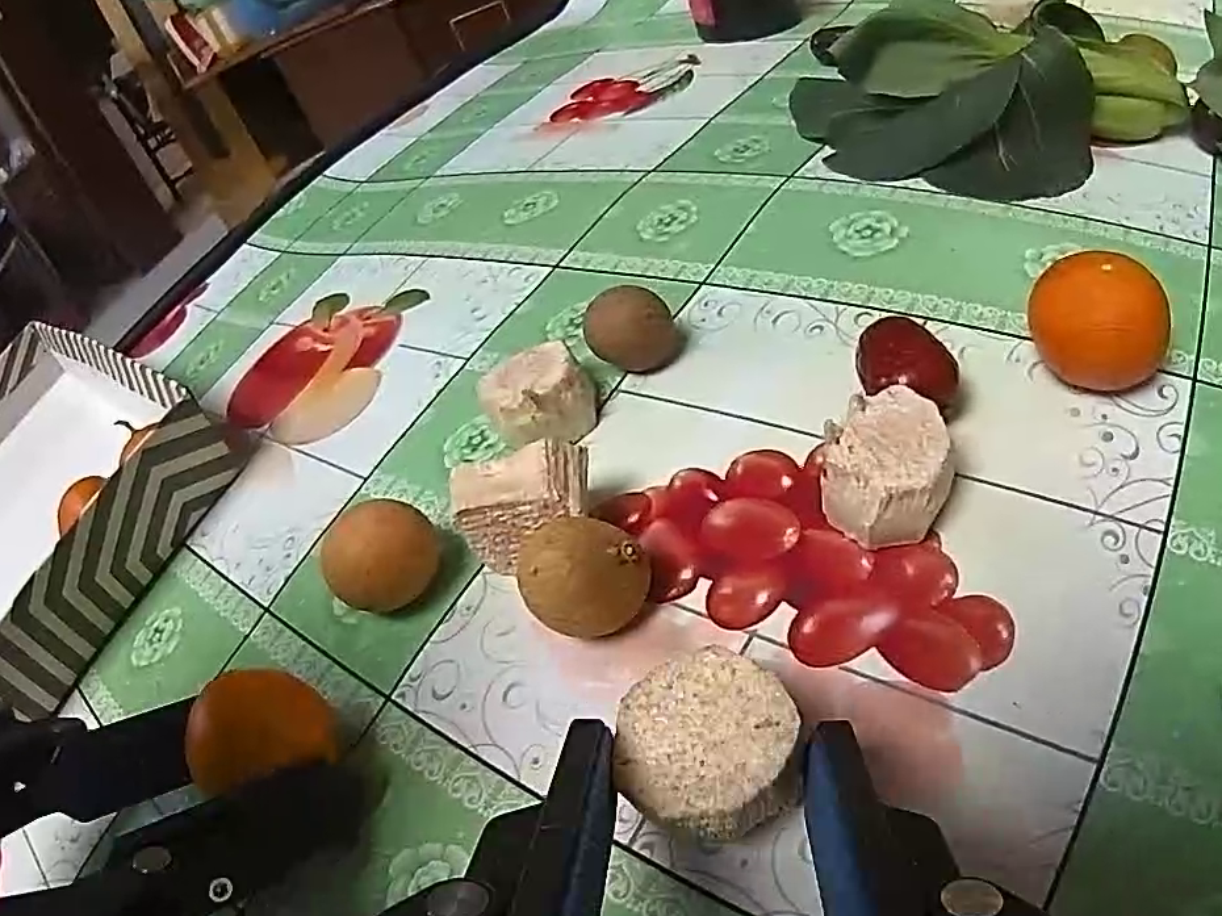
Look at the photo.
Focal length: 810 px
### If you removed whichever of the small brown fruit at pixel (633, 334) or the orange at pixel (1093, 310) is further right in the image, which would remain?
the small brown fruit

### If image x increased to the left instead, would the x of the orange at pixel (1093, 310) minus the x of the small brown fruit at pixel (633, 334) be positive or negative?
negative

